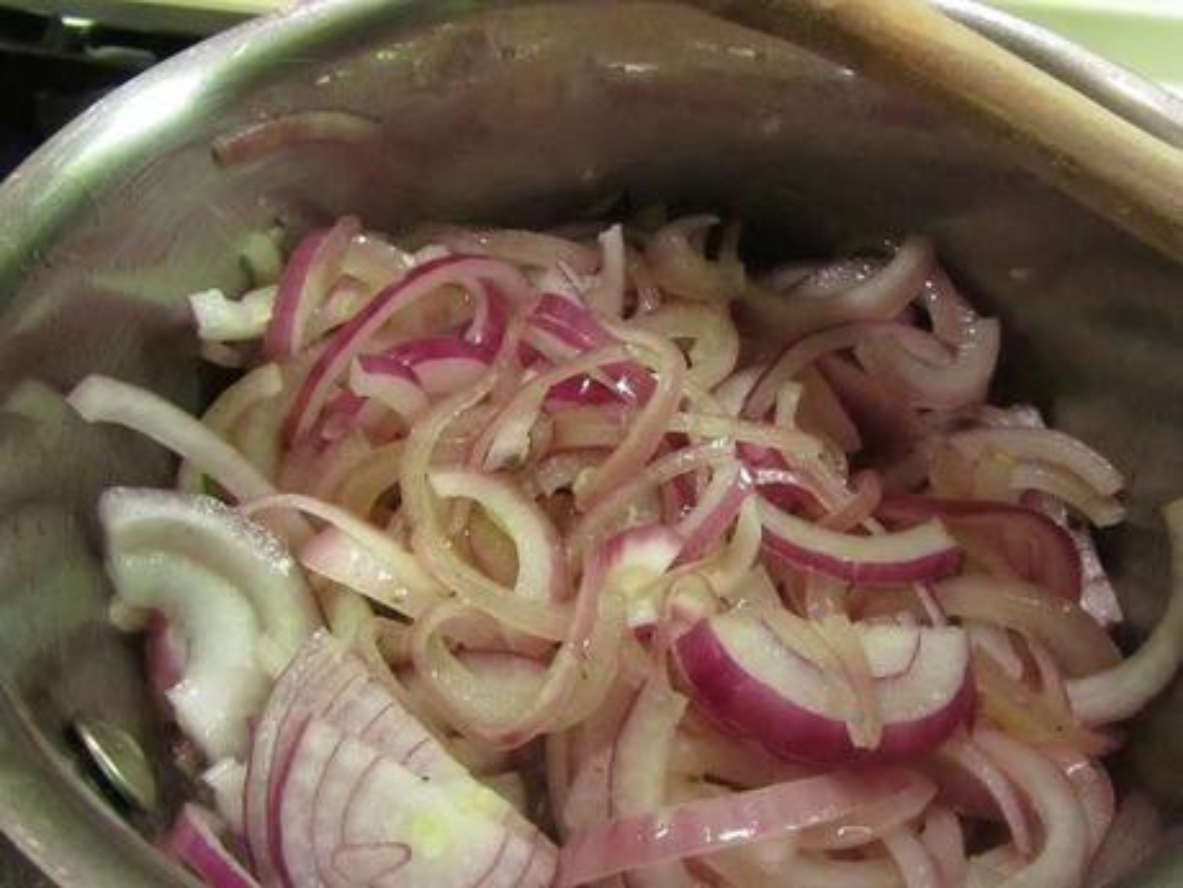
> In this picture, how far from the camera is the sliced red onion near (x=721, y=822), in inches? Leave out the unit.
12.6
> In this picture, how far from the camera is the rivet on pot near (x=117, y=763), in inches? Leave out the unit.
13.0
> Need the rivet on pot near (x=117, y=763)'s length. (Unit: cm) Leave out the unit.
1.6
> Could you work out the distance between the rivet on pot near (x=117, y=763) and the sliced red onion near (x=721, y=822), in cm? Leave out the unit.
8.4
